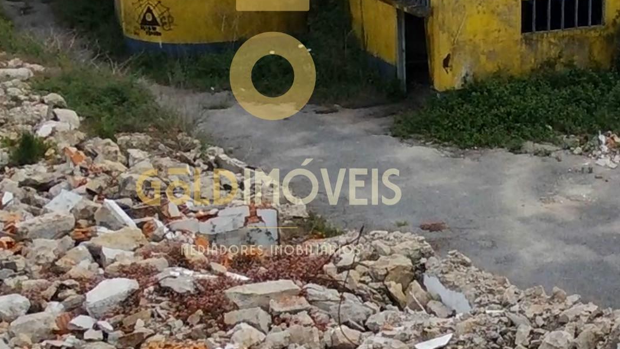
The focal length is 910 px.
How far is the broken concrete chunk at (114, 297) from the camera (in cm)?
663.7
